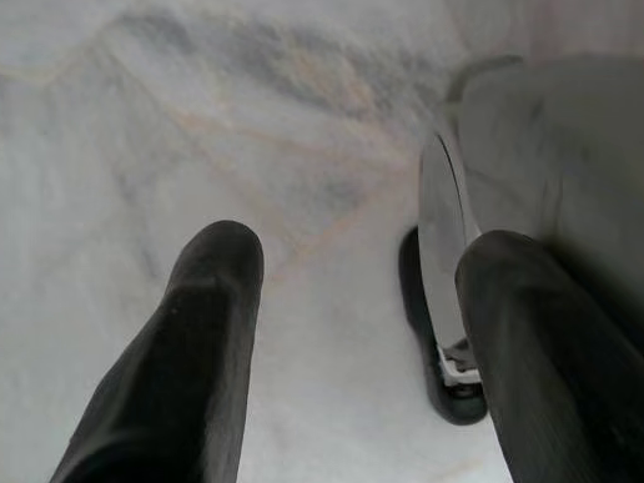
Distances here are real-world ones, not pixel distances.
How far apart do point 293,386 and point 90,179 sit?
30.9 centimetres

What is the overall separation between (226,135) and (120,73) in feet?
0.438

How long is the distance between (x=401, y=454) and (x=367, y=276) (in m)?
0.190

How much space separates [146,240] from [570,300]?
518mm

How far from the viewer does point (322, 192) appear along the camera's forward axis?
527 mm

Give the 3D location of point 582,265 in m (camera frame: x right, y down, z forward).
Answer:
(0.042, 0.004, 0.081)

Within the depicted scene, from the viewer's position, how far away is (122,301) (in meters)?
0.542

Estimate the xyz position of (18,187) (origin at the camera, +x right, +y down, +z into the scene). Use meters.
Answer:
(-0.328, -0.058, 0.545)

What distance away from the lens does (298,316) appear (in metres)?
0.530

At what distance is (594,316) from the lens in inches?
2.64

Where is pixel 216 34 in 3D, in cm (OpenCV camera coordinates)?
(-11.1, -21.9, 53.1)

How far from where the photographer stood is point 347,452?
53.1 centimetres

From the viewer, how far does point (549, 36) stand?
0.514 metres

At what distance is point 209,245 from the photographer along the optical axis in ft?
0.295

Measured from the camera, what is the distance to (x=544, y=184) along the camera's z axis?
0.095m

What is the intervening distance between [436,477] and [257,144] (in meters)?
0.395

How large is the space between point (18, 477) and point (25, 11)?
0.503 meters

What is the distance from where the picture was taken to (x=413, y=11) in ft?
1.710
